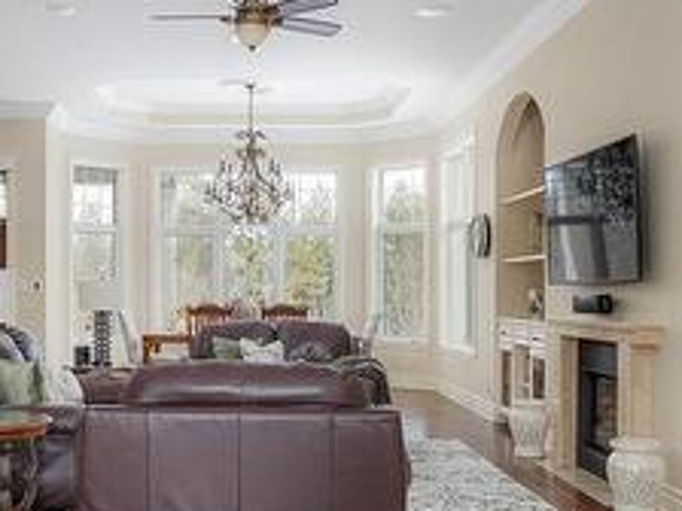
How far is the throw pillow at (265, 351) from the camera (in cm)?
754.3
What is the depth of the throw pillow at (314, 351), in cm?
779.7
